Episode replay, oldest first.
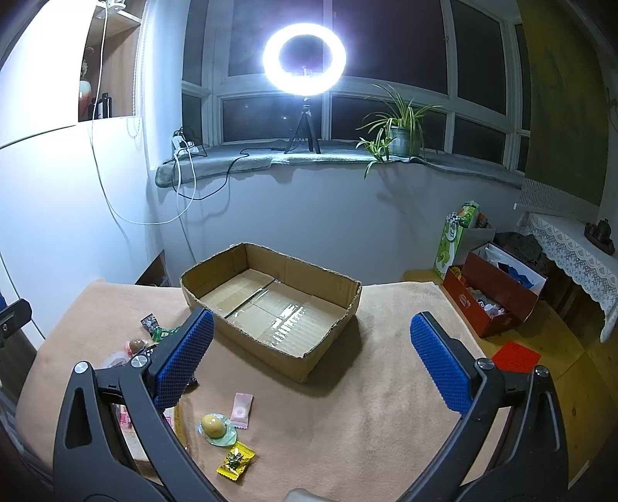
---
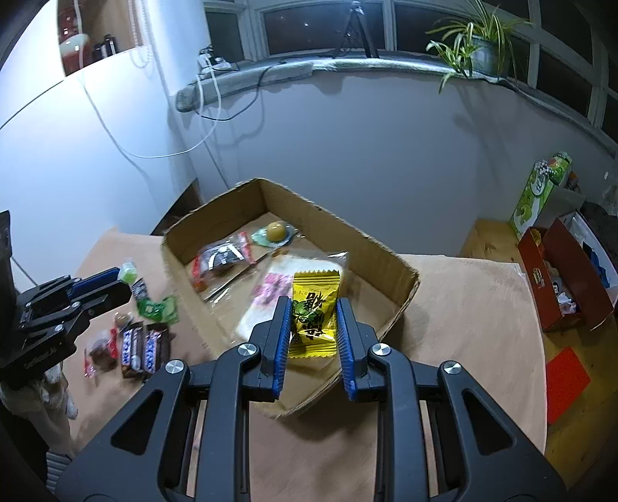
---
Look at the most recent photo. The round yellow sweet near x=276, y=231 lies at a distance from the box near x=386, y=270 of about 14.7 cm.
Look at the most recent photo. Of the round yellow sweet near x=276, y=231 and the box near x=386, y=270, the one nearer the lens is the box.
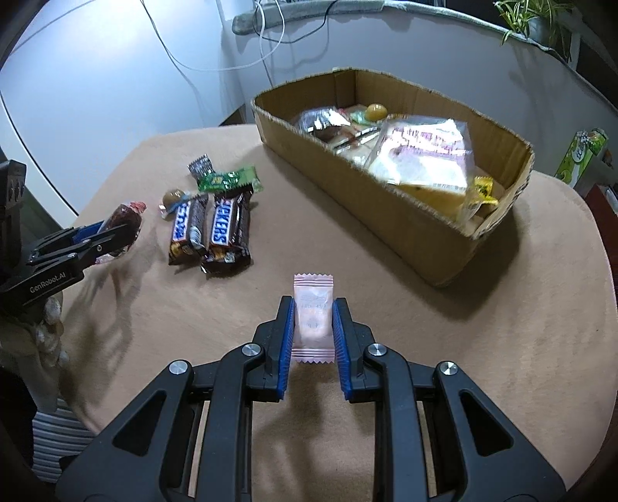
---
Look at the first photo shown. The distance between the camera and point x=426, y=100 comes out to 123.7 cm.
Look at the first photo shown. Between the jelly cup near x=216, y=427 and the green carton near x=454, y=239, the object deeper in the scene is the green carton.
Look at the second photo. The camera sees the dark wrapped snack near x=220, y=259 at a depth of 26.7 cm.
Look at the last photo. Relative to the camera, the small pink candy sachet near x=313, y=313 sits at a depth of 12.1 cm.
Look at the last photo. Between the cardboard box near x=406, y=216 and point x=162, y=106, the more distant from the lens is point x=162, y=106.
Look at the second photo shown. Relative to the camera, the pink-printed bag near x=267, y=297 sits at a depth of 21.9 cm.
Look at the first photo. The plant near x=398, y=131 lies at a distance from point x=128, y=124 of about 86.0 cm.
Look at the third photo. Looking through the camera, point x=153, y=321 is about 15.7 cm away.
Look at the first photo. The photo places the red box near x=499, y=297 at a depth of 58.3 cm.
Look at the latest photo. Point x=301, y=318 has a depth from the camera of 11.9 cm.
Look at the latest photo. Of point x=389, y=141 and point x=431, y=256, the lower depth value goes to point x=431, y=256.
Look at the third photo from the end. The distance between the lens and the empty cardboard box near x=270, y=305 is 39.4 cm.
